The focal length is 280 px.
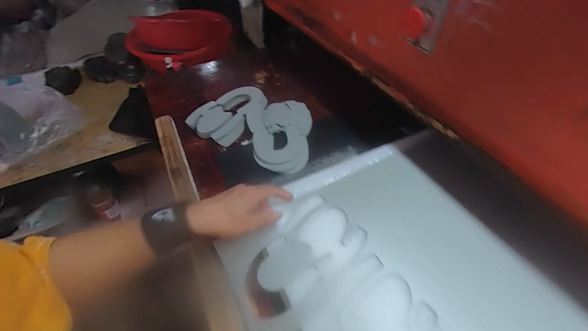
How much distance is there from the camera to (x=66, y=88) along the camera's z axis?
3.629 ft

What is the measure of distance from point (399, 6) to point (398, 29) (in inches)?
1.35

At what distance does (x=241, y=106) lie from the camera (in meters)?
0.634

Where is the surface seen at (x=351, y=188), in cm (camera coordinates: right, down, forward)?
(9.1, 3.7, 44.6)

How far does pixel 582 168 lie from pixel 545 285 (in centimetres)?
23.6

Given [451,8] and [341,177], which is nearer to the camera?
[451,8]

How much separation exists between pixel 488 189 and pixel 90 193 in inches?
55.77

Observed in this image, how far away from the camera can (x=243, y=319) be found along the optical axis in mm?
334

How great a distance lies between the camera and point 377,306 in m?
0.330

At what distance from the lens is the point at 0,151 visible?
0.832 meters

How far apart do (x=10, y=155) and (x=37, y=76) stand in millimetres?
496

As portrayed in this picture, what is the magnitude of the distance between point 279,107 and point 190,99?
0.756ft

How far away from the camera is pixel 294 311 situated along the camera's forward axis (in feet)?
1.099

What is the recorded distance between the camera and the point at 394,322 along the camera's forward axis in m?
0.318

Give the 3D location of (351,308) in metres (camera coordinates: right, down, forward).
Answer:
(0.068, 0.168, 0.331)

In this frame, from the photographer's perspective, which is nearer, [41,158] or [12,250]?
[12,250]

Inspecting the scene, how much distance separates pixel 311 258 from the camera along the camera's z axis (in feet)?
1.232

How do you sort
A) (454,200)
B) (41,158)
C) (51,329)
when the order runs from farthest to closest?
(41,158)
(454,200)
(51,329)

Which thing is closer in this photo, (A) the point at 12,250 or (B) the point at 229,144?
(A) the point at 12,250

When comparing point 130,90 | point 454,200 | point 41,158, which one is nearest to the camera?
point 454,200

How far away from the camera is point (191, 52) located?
39.76 inches

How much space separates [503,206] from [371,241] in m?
0.290

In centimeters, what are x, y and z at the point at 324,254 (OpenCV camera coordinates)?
(4.1, 12.0, 38.0)
